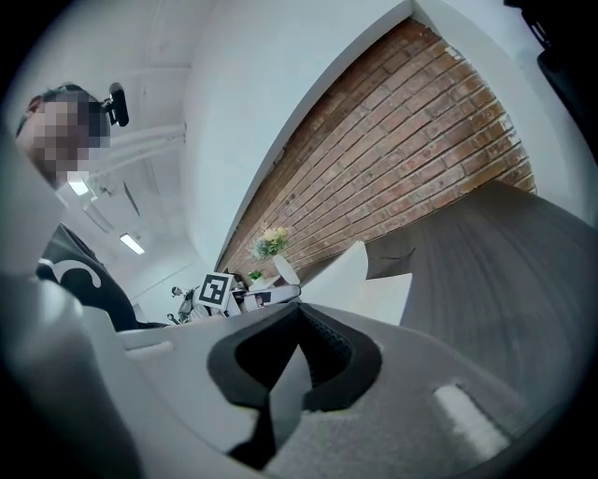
What is the depth value of the point at 271,192?
[a] 0.55 m [b] 0.32 m [c] 0.94 m [d] 0.18 m
c
Please estimate how far the point at 187,248 lies from the point at 420,177.
[a] 1.47 m [b] 5.24 m [c] 2.25 m [d] 3.43 m
b
Could you work out the distance between the point at 218,237 and the point at 271,192?
[a] 1.79 m [b] 2.62 m [c] 3.83 m [d] 1.22 m
d
depth check: the point at 187,248 vs the point at 218,237, which is farther
[a] the point at 187,248 [b] the point at 218,237
a
Work out whether the point at 179,267 or the point at 222,210 is the more distant one.
[a] the point at 179,267 [b] the point at 222,210
a
Tell me how far into the scene the point at 420,177 sits, measured from the camera.
[a] 0.98 m [b] 0.42 m [c] 0.64 m
b
